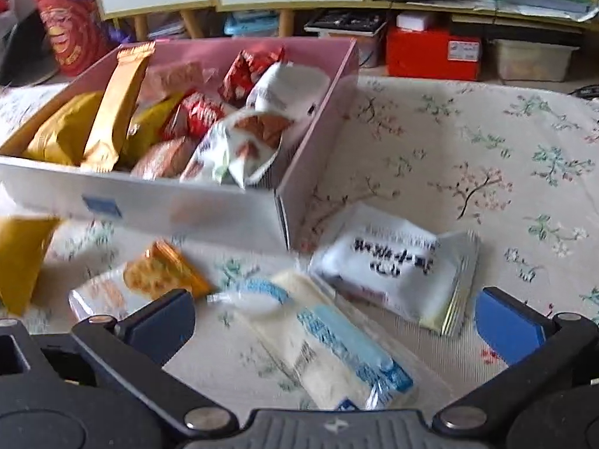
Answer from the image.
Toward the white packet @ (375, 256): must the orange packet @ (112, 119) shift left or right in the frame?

right

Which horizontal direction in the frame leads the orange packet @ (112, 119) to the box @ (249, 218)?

right

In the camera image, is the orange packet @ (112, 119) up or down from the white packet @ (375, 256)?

up

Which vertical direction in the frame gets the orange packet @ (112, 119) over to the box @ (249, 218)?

down

